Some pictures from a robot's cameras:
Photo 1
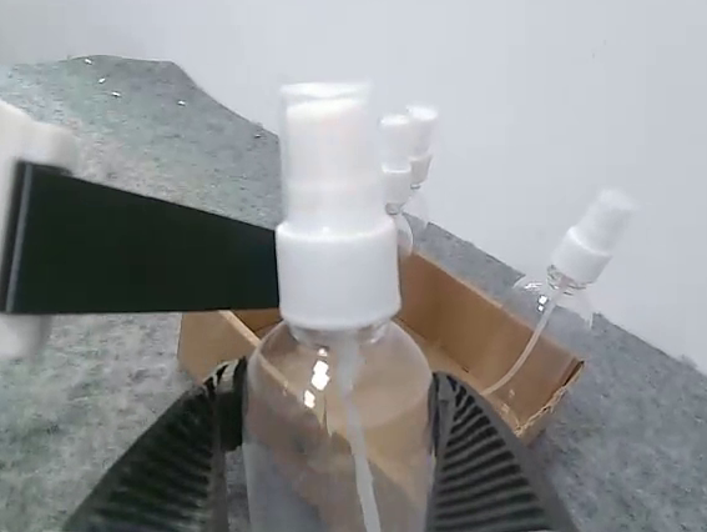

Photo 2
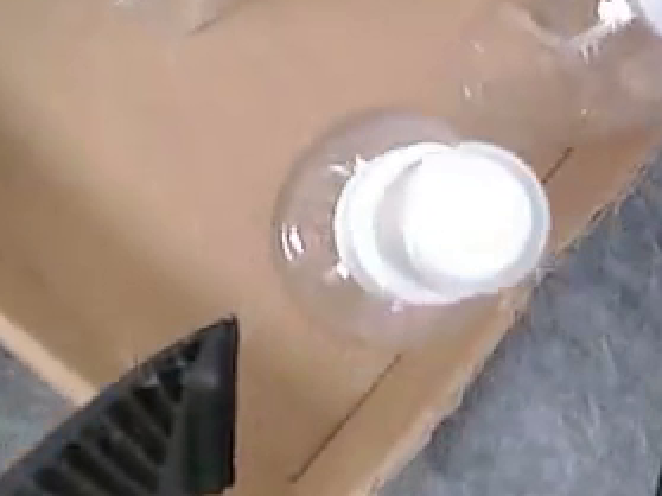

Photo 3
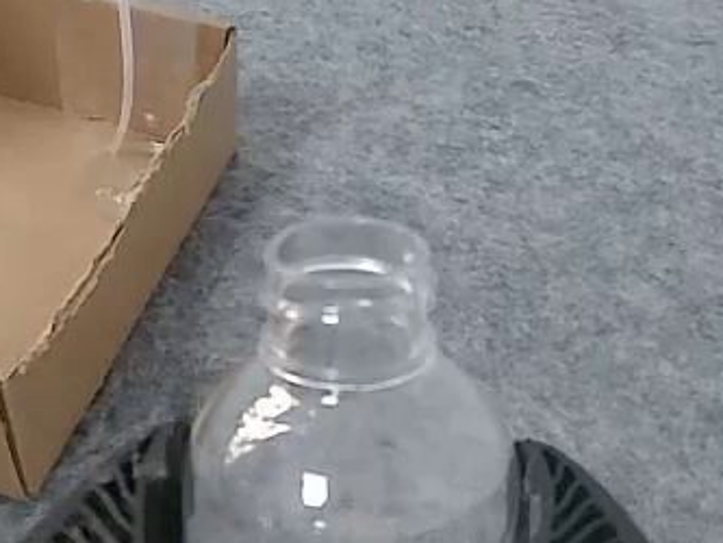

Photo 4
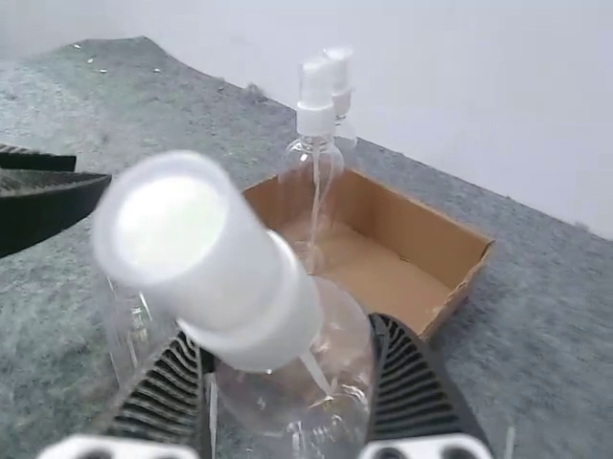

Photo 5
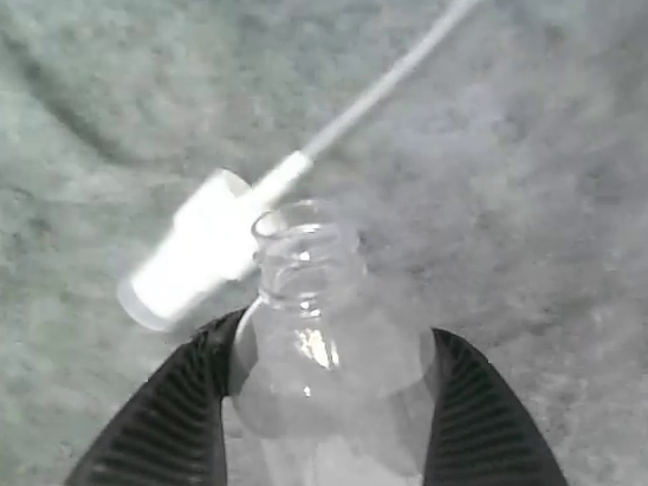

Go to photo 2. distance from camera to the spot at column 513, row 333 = 26.4 cm
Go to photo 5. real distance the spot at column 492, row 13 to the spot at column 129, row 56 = 9.8 cm
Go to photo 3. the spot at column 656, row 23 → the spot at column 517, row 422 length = 24.1 cm
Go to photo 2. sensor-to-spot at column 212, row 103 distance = 27.1 cm
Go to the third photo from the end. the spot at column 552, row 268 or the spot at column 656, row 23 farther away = the spot at column 656, row 23
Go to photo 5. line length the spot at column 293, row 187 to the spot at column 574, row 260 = 9.0 cm
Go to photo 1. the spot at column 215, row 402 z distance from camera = 11.1 cm
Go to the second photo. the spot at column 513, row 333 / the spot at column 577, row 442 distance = 3.1 cm
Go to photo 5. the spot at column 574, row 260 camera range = 16.4 cm
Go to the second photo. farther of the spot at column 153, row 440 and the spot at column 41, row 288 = the spot at column 41, row 288
